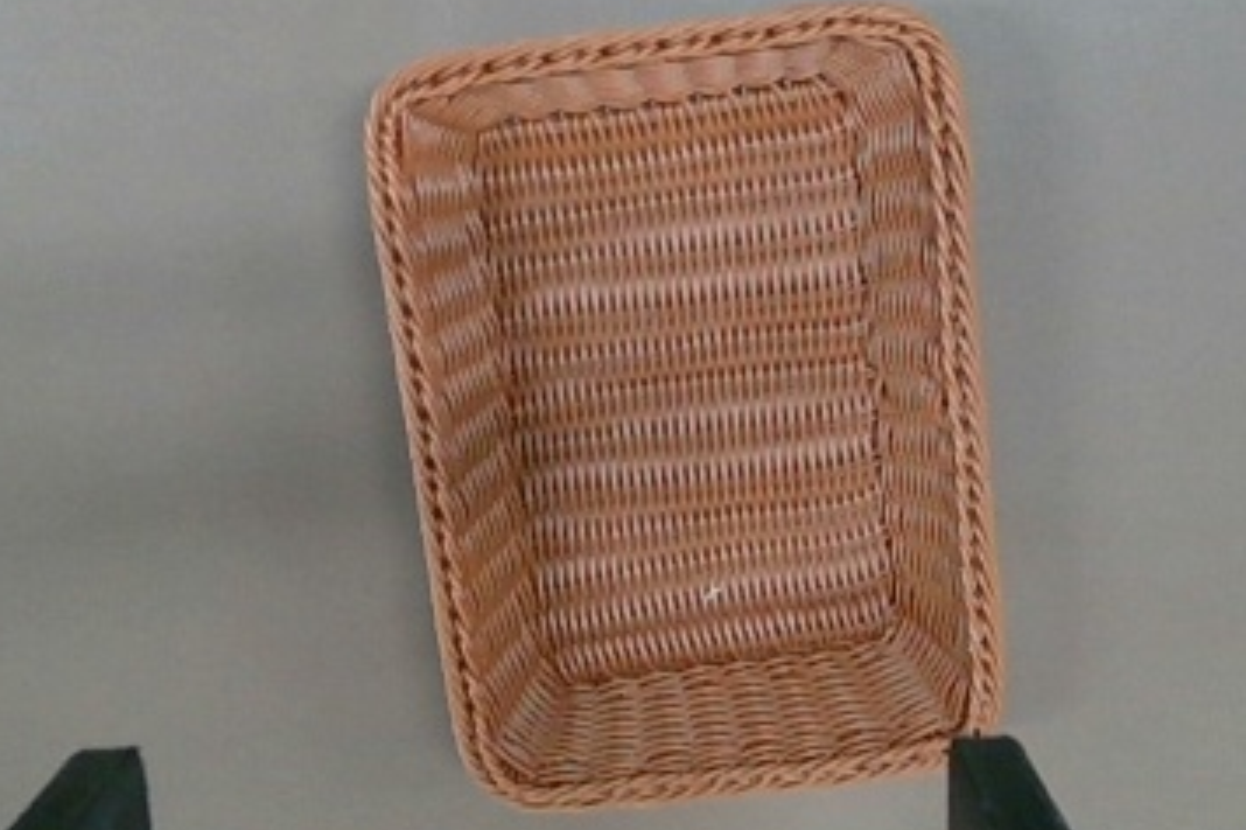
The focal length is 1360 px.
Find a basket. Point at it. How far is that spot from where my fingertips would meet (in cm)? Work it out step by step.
Where the fingertips would meet: pixel (552, 765), depth ≈ 16.4 cm
Basket: pixel (677, 246), depth ≈ 61.3 cm
Forward = object depth - fingertip depth = 61.3 - 16.4 = 44.9 cm
Right of the fingertips ≈ 2.7 cm
Down from the fingertips ≈ -7.1 cm
Total distance = sqrt(forward^2 + right^2 + down^2) = sqrt(44.9^2 + 2.7^2 + (-7.1)^2) = 45.5 cm
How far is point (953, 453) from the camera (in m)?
0.568
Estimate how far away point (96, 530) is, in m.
0.650
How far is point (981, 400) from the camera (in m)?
0.560
